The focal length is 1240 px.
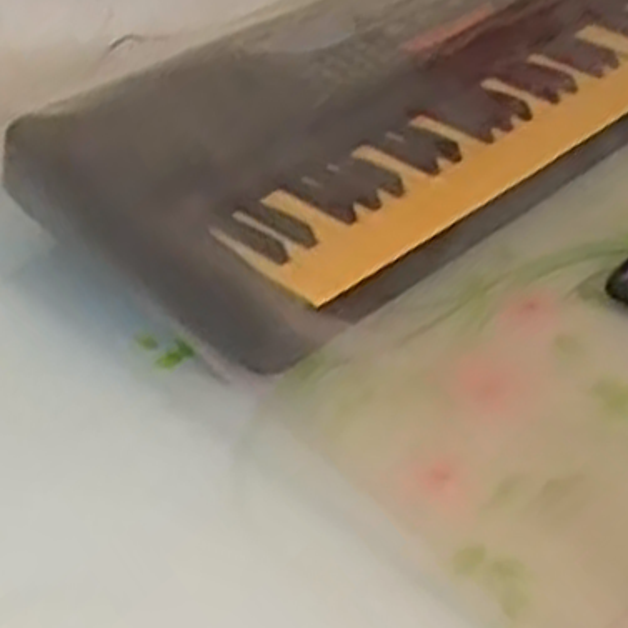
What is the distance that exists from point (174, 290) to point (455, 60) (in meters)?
0.32

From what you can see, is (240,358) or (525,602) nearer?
(525,602)

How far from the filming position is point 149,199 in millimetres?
741

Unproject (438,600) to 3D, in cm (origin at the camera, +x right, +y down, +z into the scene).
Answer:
(6.1, 14.0, 61.6)

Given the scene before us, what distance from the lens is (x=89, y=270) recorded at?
30.79 inches

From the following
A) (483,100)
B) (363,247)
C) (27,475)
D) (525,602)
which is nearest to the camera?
(525,602)

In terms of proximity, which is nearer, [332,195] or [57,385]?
[57,385]

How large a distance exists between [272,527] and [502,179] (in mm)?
331

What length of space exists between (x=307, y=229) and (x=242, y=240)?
0.05m

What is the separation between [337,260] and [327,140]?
0.12 m

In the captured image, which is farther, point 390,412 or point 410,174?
point 410,174

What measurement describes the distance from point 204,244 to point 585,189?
33.8 cm

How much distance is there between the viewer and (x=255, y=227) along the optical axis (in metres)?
0.77

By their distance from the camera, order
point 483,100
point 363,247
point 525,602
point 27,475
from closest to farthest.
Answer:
point 525,602 < point 27,475 < point 363,247 < point 483,100

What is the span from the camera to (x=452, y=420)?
0.72 metres

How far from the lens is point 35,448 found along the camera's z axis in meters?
0.70

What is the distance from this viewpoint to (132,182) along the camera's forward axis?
2.447ft

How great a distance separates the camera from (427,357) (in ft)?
2.47

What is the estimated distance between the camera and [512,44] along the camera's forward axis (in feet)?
3.20

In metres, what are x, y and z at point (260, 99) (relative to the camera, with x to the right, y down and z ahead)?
(-0.037, -0.148, 0.850)

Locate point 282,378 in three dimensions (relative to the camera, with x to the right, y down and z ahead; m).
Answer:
(-0.018, 0.037, 0.704)

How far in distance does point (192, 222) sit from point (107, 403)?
0.12 meters

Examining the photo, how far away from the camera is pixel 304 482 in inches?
25.98
